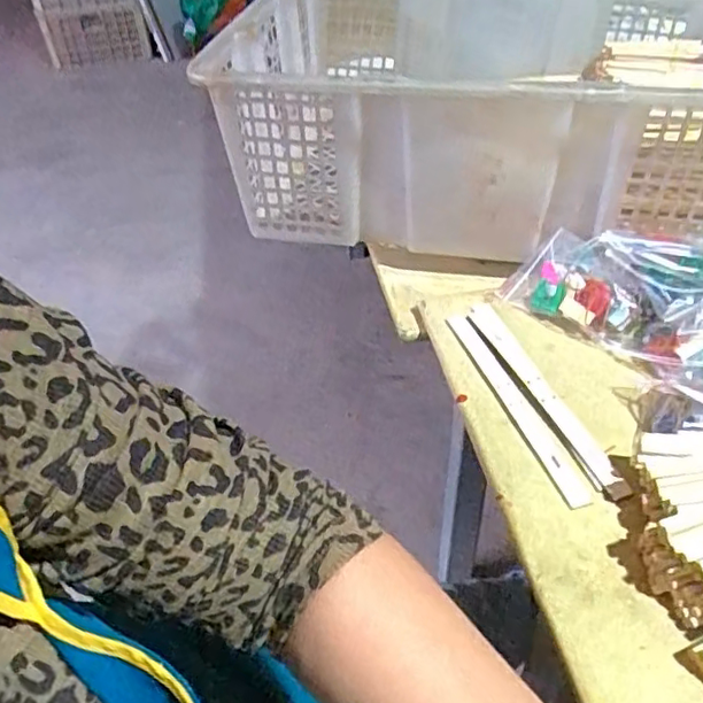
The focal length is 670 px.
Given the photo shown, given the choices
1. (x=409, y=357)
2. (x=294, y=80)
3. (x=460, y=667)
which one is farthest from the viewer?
(x=409, y=357)

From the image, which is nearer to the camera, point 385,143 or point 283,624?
point 283,624

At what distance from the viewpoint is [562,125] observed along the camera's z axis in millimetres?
502

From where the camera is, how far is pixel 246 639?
1.081 feet

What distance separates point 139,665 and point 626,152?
1.560ft

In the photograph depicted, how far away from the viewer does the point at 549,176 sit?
544mm

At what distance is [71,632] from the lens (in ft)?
0.827

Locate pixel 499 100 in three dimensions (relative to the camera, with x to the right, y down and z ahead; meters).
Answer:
(0.110, -0.186, 0.495)

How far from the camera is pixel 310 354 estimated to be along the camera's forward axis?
5.467ft

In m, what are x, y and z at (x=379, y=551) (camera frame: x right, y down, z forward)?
(0.014, 0.096, 0.320)

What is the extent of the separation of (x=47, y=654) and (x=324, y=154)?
1.439 ft

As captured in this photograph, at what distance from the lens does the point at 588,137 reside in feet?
1.660

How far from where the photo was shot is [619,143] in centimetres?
50.5

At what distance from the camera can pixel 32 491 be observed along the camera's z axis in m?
0.249

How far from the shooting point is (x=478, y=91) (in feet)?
1.632

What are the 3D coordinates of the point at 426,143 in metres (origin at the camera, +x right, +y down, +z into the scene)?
(0.061, -0.168, 0.537)

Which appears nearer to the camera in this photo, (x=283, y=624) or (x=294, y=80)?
(x=283, y=624)

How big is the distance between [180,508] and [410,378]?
1.261 m

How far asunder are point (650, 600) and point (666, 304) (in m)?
0.234

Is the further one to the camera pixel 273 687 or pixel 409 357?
pixel 409 357

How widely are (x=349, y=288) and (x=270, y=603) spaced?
1.517 m

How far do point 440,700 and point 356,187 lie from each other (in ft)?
1.420

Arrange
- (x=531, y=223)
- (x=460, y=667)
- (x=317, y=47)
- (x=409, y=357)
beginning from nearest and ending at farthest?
(x=460, y=667) < (x=531, y=223) < (x=317, y=47) < (x=409, y=357)
